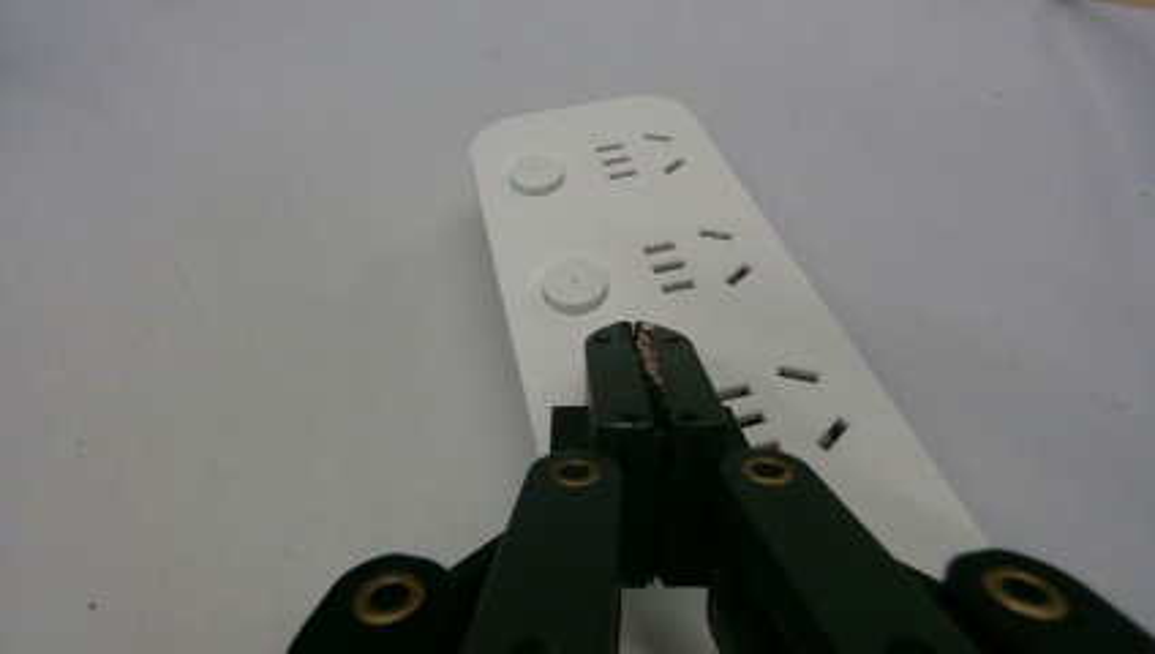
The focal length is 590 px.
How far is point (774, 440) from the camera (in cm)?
10.7
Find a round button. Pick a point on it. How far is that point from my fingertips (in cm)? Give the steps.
Where the fingertips would meet: at (623, 361), depth ≈ 11.2 cm
Round button: at (576, 287), depth ≈ 12.9 cm
Forward = object depth - fingertip depth = 12.9 - 11.2 = 1.7 cm
Right of the fingertips ≈ -0.9 cm
Down from the fingertips ≈ -1.5 cm
Total distance = √(forward² + right² + down²) = √(1.7² + (-0.9)² + (-1.5)²) = 2.4 cm
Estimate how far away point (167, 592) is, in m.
0.125
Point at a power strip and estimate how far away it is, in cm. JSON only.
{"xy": [636, 238], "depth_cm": 14.1}
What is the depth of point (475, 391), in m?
0.153
